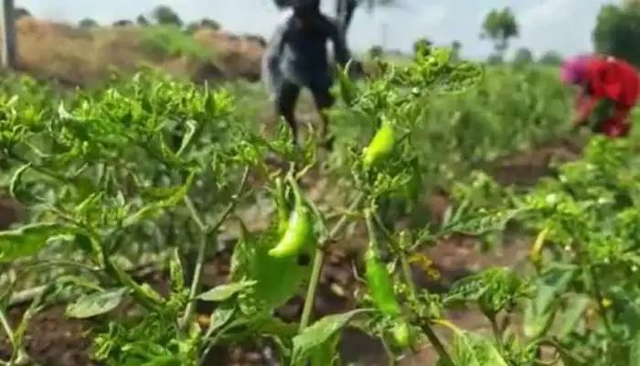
what's the real distance the surface at 377,185 to the plant stem at 203,244
Approximately 0.17 m
How far apart are the green leaf at 266,273 and the chili plant leaf at 160,204 in real space, point to point?
Approximately 0.09 m
Measure the straight-line distance from the green chili pepper at 384,288 to the surface at 152,115.
Approximately 0.21 m
Estimate depth: the chili plant leaf at 160,204.
Approximately 1.80 m
What's the camera depth reading for the plant stem at 203,244?
Approximately 1.87 m
Compute the depth of the green leaf at 266,273 in camera coordinates.
Approximately 1.79 m
